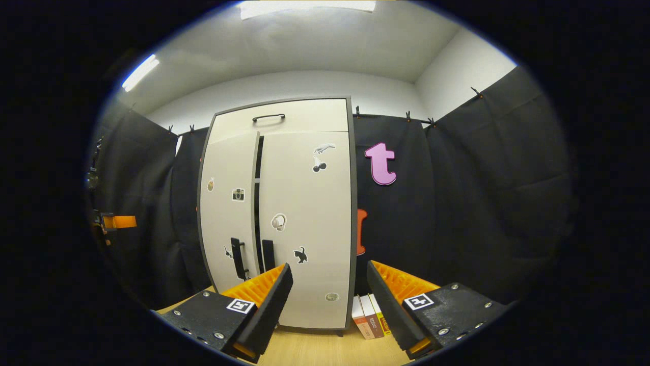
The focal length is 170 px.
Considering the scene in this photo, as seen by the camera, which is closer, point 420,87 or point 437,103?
point 437,103

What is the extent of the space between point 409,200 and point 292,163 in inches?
29.33

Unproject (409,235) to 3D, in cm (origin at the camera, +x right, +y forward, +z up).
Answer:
(50.1, 82.2, -34.7)

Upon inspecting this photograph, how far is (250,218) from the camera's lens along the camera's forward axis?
424mm

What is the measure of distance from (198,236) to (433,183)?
66.74 inches

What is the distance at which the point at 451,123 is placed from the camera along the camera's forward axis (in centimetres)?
76.3

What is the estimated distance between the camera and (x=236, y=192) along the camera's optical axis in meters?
0.45

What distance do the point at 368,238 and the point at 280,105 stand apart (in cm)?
83.7

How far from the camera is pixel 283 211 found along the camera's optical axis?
0.43 m

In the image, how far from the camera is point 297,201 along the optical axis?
434 millimetres

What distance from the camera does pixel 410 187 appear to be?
88.6 cm

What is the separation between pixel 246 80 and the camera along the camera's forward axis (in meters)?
1.48

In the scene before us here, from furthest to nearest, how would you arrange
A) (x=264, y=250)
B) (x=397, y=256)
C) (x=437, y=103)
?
(x=437, y=103) > (x=397, y=256) > (x=264, y=250)

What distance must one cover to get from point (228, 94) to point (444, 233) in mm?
2545

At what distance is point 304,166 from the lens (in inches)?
17.80

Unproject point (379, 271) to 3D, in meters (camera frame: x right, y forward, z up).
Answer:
(0.047, 0.113, -0.085)

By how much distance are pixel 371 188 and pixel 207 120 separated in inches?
72.30

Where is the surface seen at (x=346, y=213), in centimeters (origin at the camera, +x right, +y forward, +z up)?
(5.9, 43.5, -9.4)

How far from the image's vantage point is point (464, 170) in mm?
685

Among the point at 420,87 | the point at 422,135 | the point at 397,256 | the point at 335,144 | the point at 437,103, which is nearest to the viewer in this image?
the point at 335,144

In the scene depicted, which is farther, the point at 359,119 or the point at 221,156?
the point at 359,119

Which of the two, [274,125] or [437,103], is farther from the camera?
[437,103]

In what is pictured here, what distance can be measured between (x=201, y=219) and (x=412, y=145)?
124.2 centimetres
